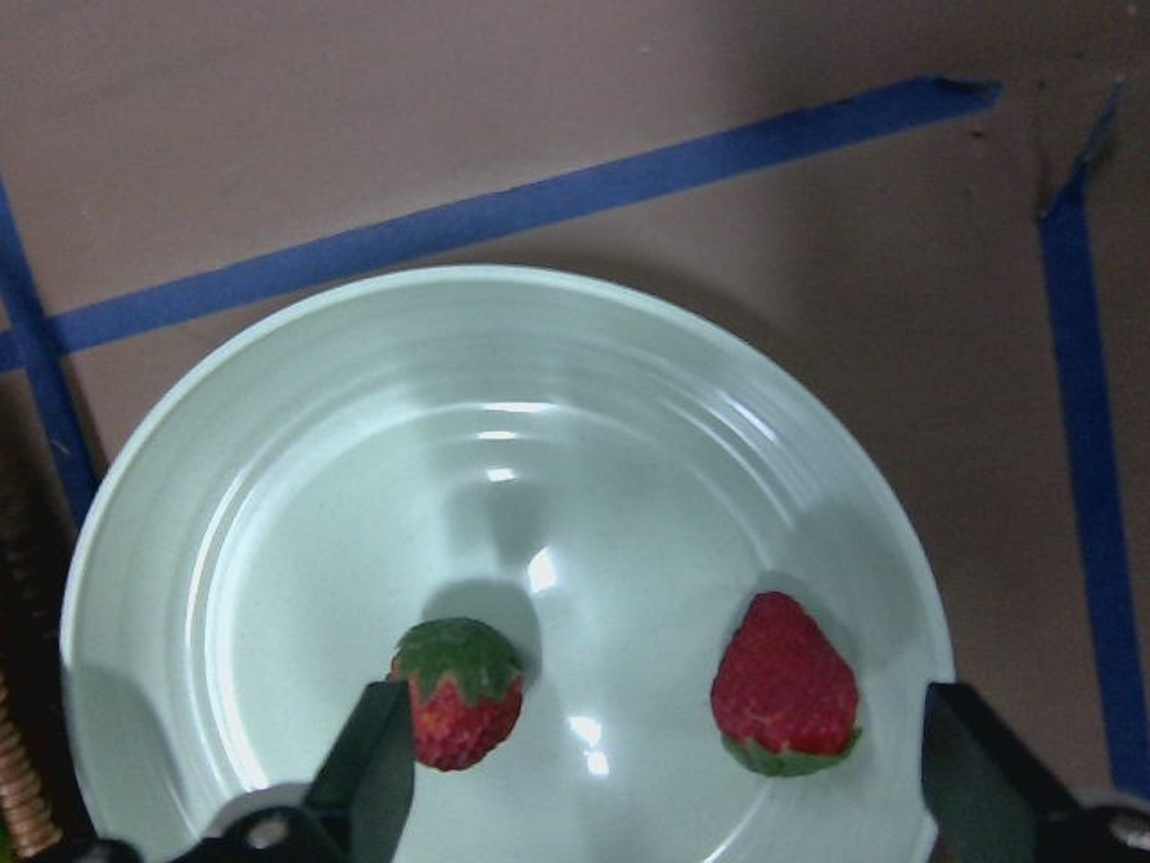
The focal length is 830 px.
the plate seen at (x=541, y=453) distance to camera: 190 mm
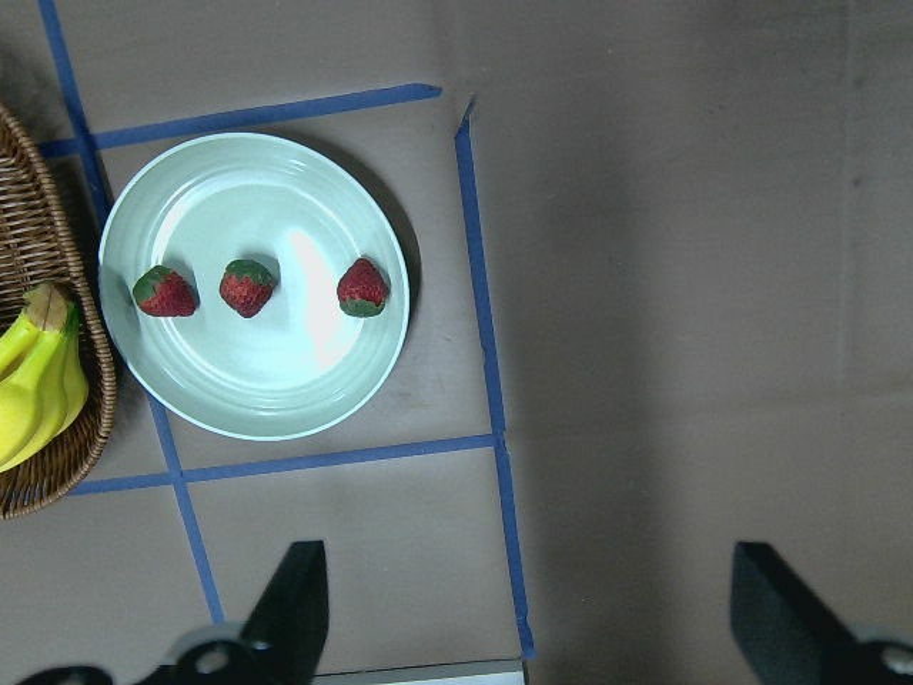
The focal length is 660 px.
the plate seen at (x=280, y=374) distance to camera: 451 mm
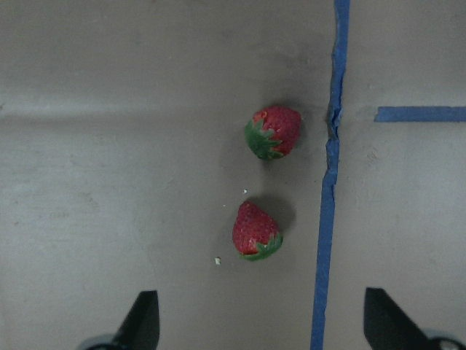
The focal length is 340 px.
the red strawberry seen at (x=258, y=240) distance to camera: 209 mm
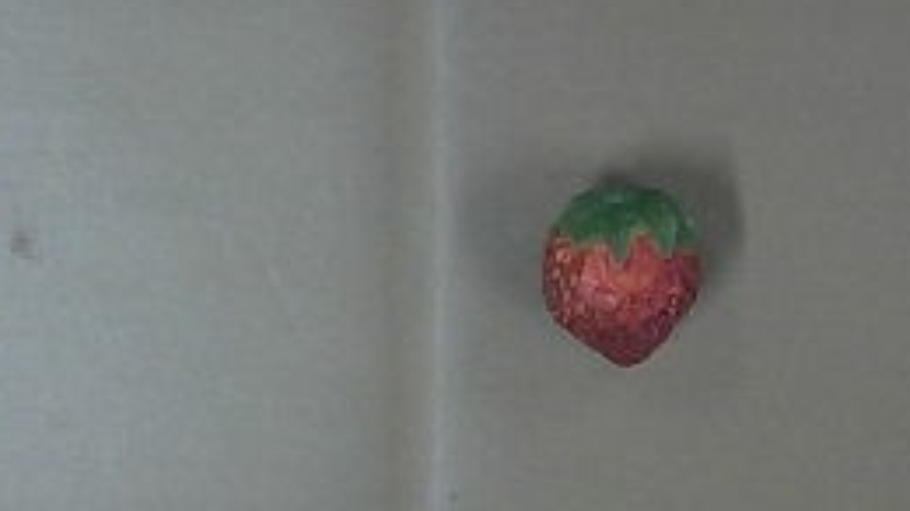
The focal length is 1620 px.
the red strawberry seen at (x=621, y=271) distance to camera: 315 mm
